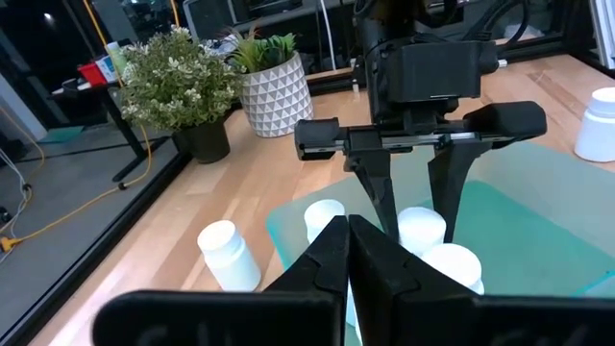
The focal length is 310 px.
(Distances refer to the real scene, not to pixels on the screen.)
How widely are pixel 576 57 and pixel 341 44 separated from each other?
59.9 centimetres

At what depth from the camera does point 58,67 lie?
352.1 cm

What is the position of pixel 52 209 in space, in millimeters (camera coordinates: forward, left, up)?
(2458, 2060, -261)

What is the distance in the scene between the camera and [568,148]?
36.6 centimetres

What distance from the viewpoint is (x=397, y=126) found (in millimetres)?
237

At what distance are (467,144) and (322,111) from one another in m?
0.429

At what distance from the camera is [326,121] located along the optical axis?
229 mm

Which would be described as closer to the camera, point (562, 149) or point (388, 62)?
point (388, 62)

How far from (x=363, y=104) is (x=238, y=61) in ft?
0.816

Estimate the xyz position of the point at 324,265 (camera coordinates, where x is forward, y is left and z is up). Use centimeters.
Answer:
(6.9, -0.3, -2.0)

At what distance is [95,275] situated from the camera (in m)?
0.375

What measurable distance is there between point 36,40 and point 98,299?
441.1cm

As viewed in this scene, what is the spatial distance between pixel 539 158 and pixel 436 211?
122mm

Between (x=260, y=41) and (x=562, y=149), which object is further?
(x=260, y=41)

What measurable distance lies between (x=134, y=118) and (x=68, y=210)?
248.9 centimetres

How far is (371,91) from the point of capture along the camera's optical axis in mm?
247

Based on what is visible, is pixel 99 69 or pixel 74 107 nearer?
pixel 99 69

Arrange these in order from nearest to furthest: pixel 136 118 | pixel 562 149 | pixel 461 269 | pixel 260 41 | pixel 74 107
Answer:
pixel 461 269 → pixel 562 149 → pixel 136 118 → pixel 260 41 → pixel 74 107

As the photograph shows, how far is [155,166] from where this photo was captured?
8.679ft

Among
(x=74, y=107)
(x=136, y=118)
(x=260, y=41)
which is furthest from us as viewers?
(x=74, y=107)

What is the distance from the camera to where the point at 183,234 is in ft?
1.328

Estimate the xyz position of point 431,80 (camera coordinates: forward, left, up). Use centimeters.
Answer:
(18.1, -7.1, 5.6)

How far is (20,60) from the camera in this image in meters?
3.441
